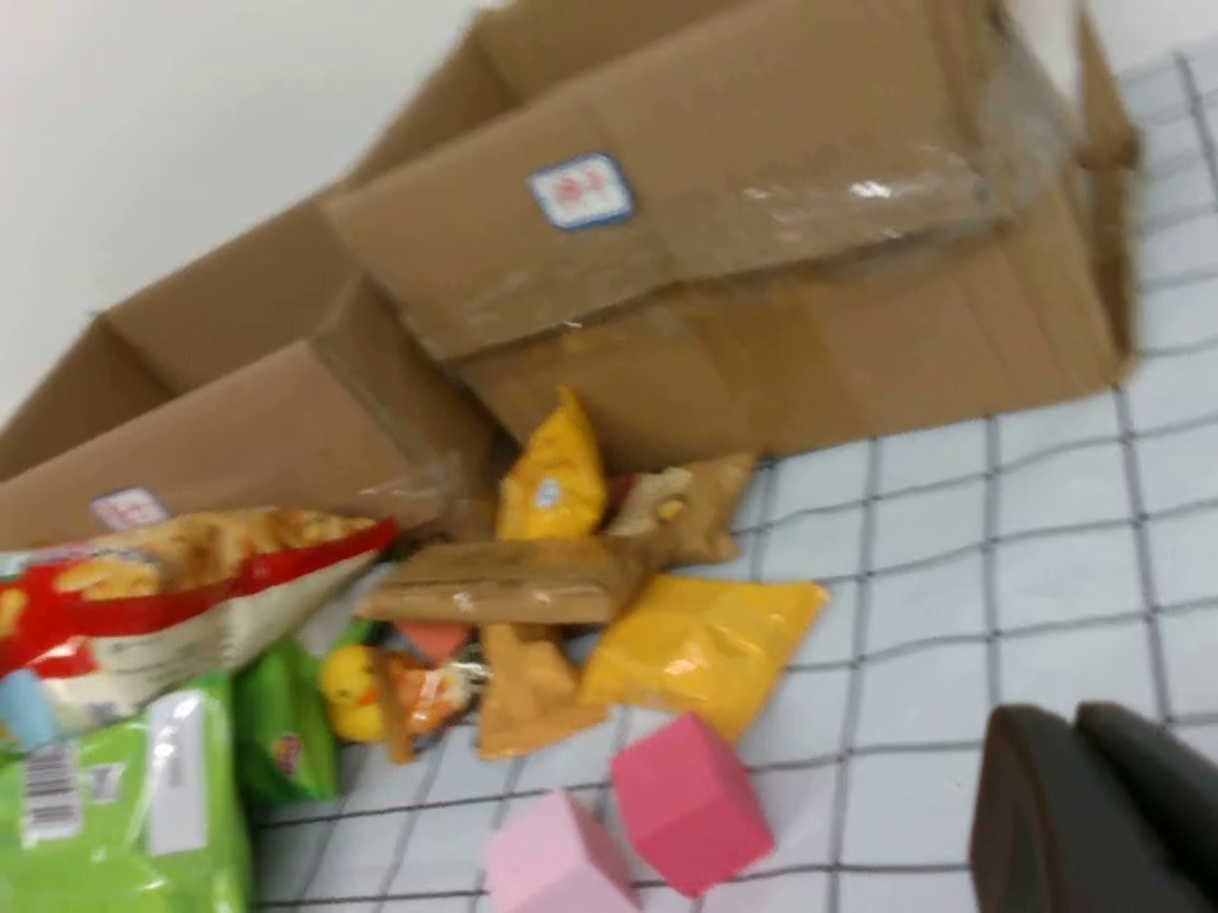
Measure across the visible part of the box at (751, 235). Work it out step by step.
Actual size ≈ 31.5 cm
Edges: (341, 235), (1123, 235)
Size in pixels = 1123 - 341 = 782 px
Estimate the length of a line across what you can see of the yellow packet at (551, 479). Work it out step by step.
Actual size ≈ 5.5 cm
Edges: (551, 413), (551, 537)
Size in pixels = 537 - 413 = 124 px
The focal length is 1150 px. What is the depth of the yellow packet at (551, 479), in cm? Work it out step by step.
Distance from the camera = focal length × actual size / size in pixels = 1150 × 5.5 / 124 = 51.0 cm
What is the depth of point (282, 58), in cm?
62.0
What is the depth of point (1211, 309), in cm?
44.0
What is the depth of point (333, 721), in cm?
52.1
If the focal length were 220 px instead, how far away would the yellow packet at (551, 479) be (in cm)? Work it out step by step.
Distance from the camera = focal length × actual size / size in pixels = 220 × 5.5 / 124 = 9.8 cm
